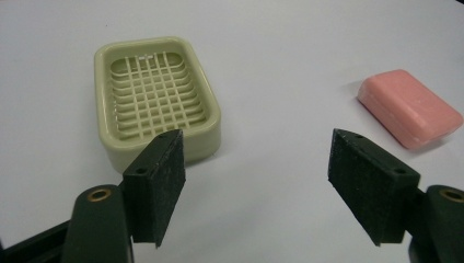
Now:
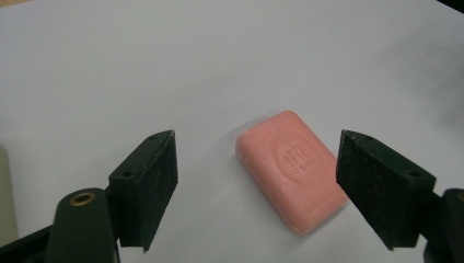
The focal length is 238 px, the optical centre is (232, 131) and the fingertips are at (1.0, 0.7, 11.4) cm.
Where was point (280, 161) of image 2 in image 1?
[401, 94]
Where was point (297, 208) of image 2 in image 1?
[420, 122]
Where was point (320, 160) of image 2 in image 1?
[431, 98]
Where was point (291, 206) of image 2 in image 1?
[415, 121]
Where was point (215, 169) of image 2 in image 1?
[341, 104]
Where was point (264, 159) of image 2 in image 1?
[389, 92]
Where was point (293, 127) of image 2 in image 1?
[405, 79]
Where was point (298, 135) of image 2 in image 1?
[410, 83]
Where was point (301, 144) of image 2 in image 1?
[413, 88]
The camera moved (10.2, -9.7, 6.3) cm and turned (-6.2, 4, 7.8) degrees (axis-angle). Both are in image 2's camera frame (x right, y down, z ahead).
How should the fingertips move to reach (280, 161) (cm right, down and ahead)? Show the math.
Same point in image 1: (401, 94)
Lens distortion: small
With the camera's turn undone = (401, 94) rotated by (6.2, -4, -7.8) degrees = (373, 48)
Shift in y = 48 − 161 = -113 px
Pixels from centre = 48 − 131 = -83 px
Depth = (focal length × move down − pixels from centre × move ahead) / shift = (238 × (-9.7) − (-83) × 6.3) / (-113) = (-2308.6 − (-522.9)) / (-113) = -1785.7 / (-113) = 15.8 cm
Right of the camera = (x − centre x) × depth / focal length = (280 − 232) × 15.8 / 238 = 3.2 cm
Down from the camera = (y − centre y) × depth / focal length = (161 − 131) × 15.8 / 238 = 2.0 cm
From the fingertips = (right, down, depth) − fingertips = (3.2, 2.0, 15.8) − (1.0, 0.7, 11.4) = (2.2, 1.3, 4.4) cm
Is that point where the fingertips would close? no
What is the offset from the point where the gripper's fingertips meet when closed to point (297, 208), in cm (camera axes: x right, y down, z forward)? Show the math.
Same point in image 1: (420, 122)
Lens distortion: small
With the camera's turn undone = (420, 122) rotated by (6.2, -4, -7.8) degrees = (392, 74)
Shift in y = 74 − 208 = -134 px
Pixels from centre = 74 − 131 = -57 px
Depth = (focal length × move down − pixels from centre × move ahead) / shift = (238 × (-9.7) − (-57) × 6.3) / (-134) = (-2308.6 − (-359.1)) / (-134) = -1949.5 / (-134) = 14.5 cm
Right of the camera = (x − centre x) × depth / focal length = (297 − 232) × 14.5 / 238 = 4.0 cm
Down from the camera = (y − centre y) × depth / focal length = (208 − 131) × 14.5 / 238 = 4.7 cm
From the fingertips = (right, down, depth) − fingertips = (4.0, 4.7, 14.5) − (1.0, 0.7, 11.4) = (3.0, 4.0, 3.1) cm
Is that point where the fingertips would close? no
